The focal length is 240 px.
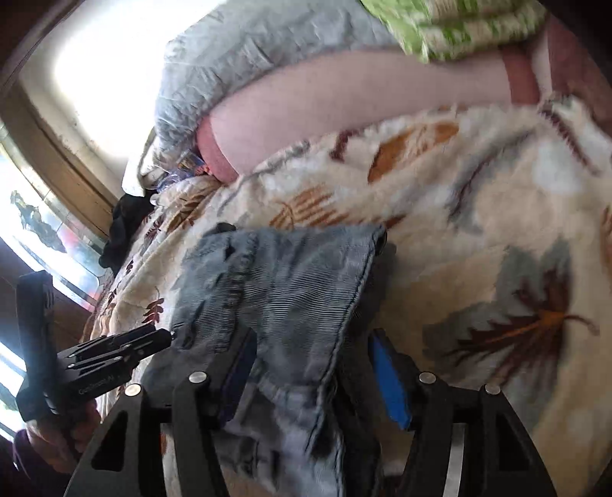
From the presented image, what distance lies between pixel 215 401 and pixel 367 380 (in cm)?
10.7

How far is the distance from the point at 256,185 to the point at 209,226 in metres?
0.112

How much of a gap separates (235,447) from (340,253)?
0.142 metres

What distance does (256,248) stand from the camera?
7.37 inches

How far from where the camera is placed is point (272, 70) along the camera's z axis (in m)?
0.324

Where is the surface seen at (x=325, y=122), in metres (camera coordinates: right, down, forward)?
(0.028, -0.270, 0.370)

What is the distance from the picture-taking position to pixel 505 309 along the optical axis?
0.384ft

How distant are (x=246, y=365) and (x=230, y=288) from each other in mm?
92

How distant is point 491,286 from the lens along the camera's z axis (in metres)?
0.130

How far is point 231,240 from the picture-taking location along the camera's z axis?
22.3 centimetres

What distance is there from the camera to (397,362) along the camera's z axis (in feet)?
0.280

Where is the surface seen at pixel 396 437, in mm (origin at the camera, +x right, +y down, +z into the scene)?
(54, 105, 112)

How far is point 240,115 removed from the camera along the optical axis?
395mm

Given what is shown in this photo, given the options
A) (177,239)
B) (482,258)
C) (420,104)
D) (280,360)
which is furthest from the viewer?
(177,239)

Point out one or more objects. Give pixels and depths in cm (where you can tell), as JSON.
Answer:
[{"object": "bright glass door", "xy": [38, 229]}, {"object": "jeans", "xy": [290, 283], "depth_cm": 14.7}, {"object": "blanket", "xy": [477, 229], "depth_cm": 15.7}]

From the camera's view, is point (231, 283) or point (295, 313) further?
point (231, 283)

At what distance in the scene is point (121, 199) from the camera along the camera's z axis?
0.600 meters

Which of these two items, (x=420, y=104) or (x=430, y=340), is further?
(x=420, y=104)
